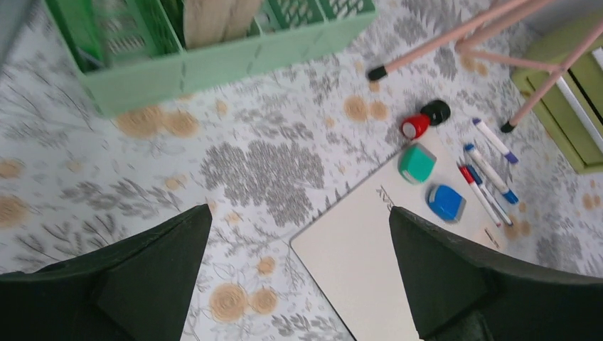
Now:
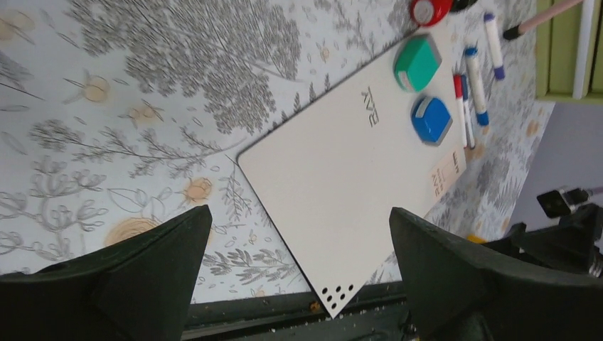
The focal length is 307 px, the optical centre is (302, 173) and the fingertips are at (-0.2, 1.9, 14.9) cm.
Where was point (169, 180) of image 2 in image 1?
[248, 258]
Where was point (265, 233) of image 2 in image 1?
[318, 302]
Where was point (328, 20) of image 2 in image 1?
[340, 149]
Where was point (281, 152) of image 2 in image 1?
[321, 237]
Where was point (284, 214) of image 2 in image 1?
[331, 287]
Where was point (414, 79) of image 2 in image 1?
[415, 174]
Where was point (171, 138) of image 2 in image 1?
[248, 231]
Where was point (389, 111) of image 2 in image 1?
[404, 200]
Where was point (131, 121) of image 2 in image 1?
[226, 222]
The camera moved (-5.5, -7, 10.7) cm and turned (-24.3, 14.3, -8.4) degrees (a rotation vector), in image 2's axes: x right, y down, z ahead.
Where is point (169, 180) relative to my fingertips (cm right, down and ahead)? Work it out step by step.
In image 1: (248, 258)
Lens distortion: small
Without the rotation = (248, 258) rotated by (24.3, -14.3, 8.4) degrees = (162, 111)
Parallax in y = 111 - 180 = -69 px
Pixels from centre = 111 - 173 = -62 px
Depth = (focal length · move down - pixels from centre · move ahead) / parallax = (307 · (-7) - (-62) · 10.7) / (-69) = (-2149 - (-663.4)) / (-69) = -1485.6 / (-69) = 21.5 cm
Right of the camera = (x - centre x) · depth / focal length = (169 - 302) · 21.5 / 307 = -9.3 cm
Down from the camera = (y - centre y) · depth / focal length = (180 - 173) · 21.5 / 307 = 0.5 cm
Offset = (right, down, depth) - fingertips = (-9.3, 0.5, 21.5) - (-0.2, 1.9, 14.9) = (-9.1, -1.4, 6.6) cm
Between the fingers? no
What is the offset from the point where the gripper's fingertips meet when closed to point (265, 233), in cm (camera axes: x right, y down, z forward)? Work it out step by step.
In image 1: (318, 302)
Lens distortion: small
Without the rotation = (318, 302) rotated by (24.3, -14.3, 8.4) degrees = (233, 161)
Parallax in y = 161 - 233 = -72 px
Pixels from centre = 161 - 173 = -12 px
Depth = (focal length · move down - pixels from centre · move ahead) / parallax = (307 · (-7) - (-12) · 10.7) / (-72) = (-2149 - (-128.4)) / (-72) = -2020.6 / (-72) = 28.1 cm
Right of the camera = (x - centre x) · depth / focal length = (265 - 302) · 28.1 / 307 = -3.4 cm
Down from the camera = (y - centre y) · depth / focal length = (233 - 173) · 28.1 / 307 = 5.5 cm
Offset = (right, down, depth) - fingertips = (-3.4, 5.5, 28.1) - (-0.2, 1.9, 14.9) = (-3.2, 3.6, 13.2) cm
Between the fingers? no
